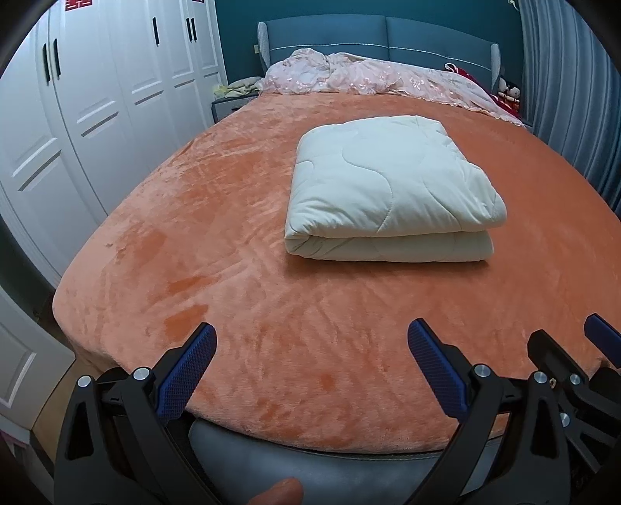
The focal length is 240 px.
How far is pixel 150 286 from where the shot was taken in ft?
0.86

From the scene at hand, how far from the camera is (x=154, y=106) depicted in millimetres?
1013

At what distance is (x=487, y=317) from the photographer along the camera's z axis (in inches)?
7.94

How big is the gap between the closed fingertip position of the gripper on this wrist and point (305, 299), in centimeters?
11.3

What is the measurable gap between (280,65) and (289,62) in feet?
0.21

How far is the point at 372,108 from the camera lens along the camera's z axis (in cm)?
82.1

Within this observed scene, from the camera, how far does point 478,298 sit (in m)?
0.22

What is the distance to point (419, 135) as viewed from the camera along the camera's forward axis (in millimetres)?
295

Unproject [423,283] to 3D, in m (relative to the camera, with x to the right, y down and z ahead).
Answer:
(0.125, 0.034, 0.243)

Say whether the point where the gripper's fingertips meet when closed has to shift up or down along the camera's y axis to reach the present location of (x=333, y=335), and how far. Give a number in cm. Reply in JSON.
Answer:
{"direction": "down", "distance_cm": 4.2}

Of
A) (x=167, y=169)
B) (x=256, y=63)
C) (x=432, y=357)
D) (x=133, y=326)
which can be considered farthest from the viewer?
(x=256, y=63)

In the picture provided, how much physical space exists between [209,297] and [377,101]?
1.12 meters

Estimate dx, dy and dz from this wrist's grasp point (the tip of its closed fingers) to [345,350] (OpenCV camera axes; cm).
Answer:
(3.2, 5.3, 7.0)

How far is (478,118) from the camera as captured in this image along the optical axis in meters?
0.86

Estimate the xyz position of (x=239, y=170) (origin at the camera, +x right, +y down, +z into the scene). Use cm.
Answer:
(-14.9, -17.3, 47.2)

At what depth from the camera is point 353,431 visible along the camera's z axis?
0.511ft

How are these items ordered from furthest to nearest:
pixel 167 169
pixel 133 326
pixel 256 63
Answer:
pixel 256 63 > pixel 167 169 > pixel 133 326

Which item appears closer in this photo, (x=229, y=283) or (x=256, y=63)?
(x=229, y=283)

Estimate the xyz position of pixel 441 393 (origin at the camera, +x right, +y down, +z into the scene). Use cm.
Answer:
(5.0, 5.4, 7.0)

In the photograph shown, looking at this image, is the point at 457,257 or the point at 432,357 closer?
the point at 432,357

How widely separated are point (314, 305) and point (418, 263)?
131 millimetres

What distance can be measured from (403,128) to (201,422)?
455 millimetres

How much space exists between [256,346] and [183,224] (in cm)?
25.0

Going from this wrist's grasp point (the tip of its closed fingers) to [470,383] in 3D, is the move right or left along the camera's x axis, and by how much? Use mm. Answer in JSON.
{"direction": "right", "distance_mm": 55}

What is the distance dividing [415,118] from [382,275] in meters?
0.30

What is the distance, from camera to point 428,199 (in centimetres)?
21.7

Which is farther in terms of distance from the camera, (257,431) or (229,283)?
(229,283)
